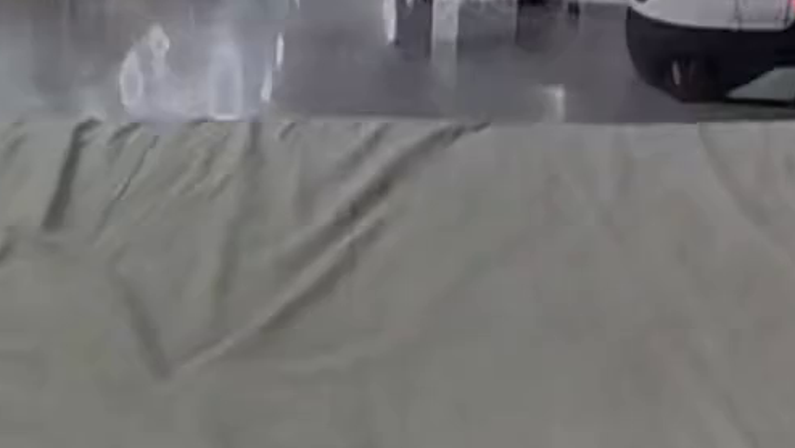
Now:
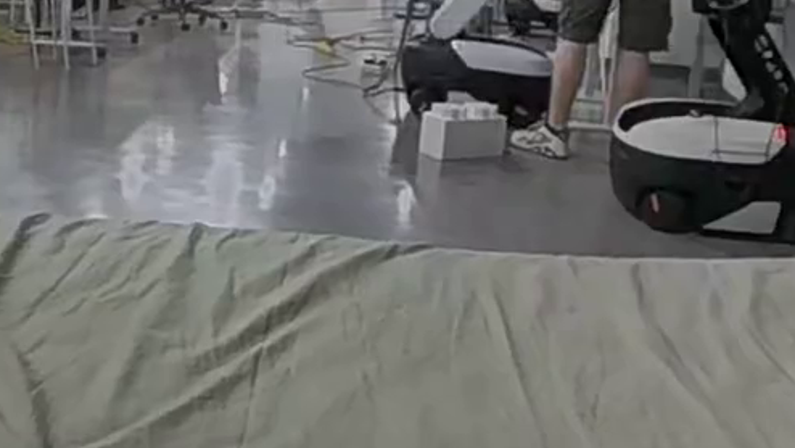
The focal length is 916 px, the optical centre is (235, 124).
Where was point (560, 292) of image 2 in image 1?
[636, 162]
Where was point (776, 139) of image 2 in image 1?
[794, 5]
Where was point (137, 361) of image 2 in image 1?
[229, 262]
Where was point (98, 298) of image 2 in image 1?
[171, 201]
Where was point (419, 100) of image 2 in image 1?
out of view
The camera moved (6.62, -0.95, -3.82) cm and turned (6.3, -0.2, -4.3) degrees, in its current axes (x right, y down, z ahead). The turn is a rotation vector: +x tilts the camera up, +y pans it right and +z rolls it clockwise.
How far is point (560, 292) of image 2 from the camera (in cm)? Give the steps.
Match in image 1: (636, 162)
Lens distortion: too large to triangulate
Depth by eye ~ 90.2 cm
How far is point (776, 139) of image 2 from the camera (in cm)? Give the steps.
Match in image 1: (794, 5)
Lens distortion: too large to triangulate
Depth by eye ~ 248.8 cm
